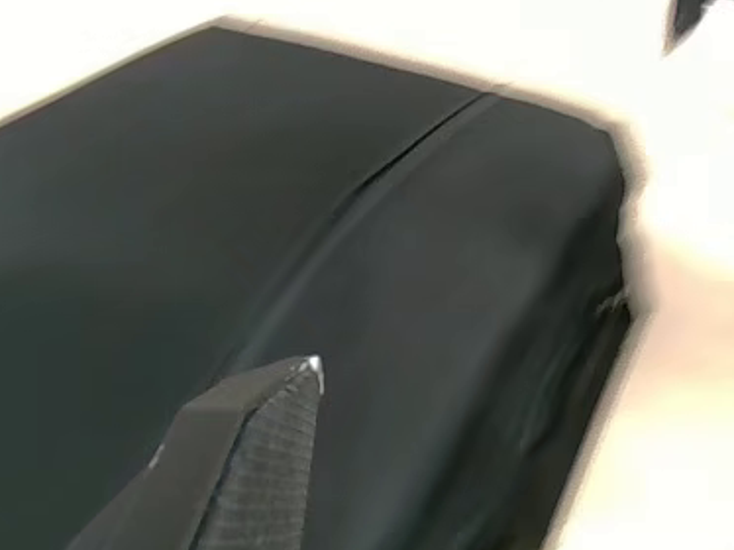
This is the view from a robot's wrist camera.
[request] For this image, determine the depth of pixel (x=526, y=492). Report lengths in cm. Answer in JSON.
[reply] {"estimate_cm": 25.3}
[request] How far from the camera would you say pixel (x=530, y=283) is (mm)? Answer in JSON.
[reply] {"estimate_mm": 274}
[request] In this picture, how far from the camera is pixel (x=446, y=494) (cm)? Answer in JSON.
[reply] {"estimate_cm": 23.1}
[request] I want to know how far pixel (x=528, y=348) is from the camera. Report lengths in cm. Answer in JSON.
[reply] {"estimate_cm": 26.8}
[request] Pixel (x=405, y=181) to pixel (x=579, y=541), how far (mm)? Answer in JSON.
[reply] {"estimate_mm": 145}
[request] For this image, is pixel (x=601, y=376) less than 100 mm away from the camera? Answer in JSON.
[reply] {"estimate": false}
